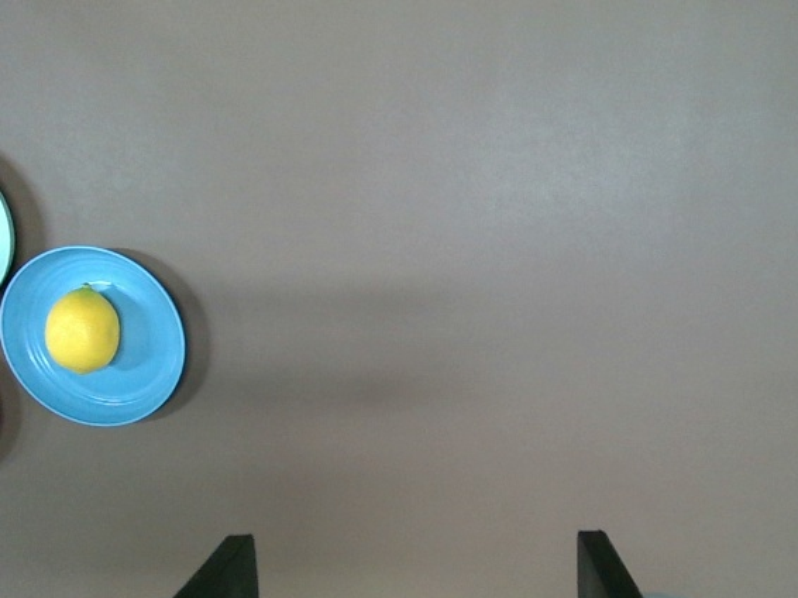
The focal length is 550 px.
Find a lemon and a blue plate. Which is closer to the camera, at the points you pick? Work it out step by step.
Lemon: at (82, 320), depth ≈ 54.1 cm
Blue plate: at (120, 394), depth ≈ 60.9 cm
Depths: 54.1 < 60.9
Closer: lemon
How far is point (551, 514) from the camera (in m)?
0.648
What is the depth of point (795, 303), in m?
0.589
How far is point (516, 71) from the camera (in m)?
0.542
